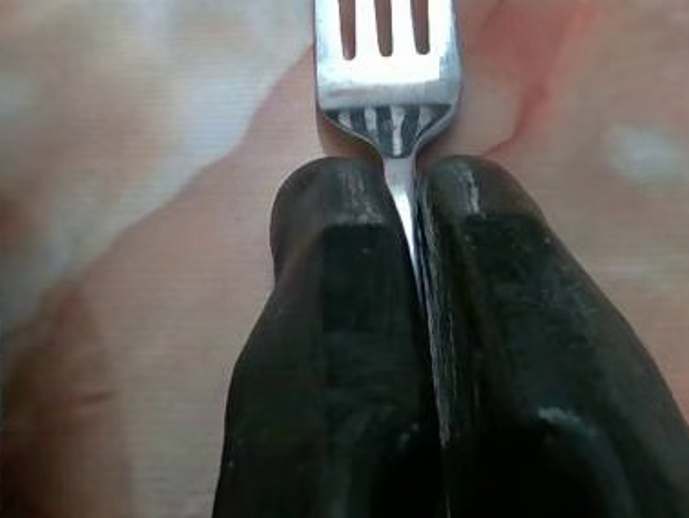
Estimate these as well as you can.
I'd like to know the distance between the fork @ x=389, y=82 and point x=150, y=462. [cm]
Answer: Approximately 6.3 centimeters
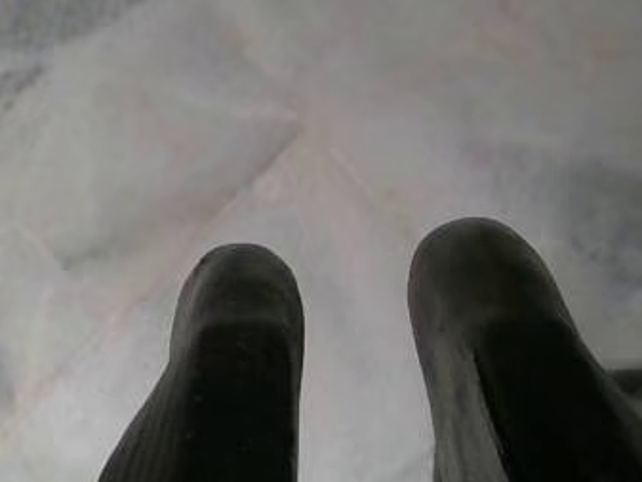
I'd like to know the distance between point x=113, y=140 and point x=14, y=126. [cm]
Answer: Approximately 9.5 centimeters
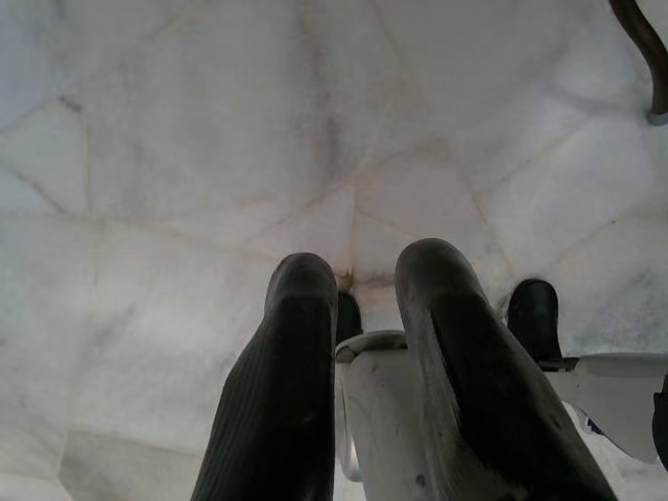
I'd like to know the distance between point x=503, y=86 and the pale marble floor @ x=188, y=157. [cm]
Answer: Approximately 46.6 centimeters
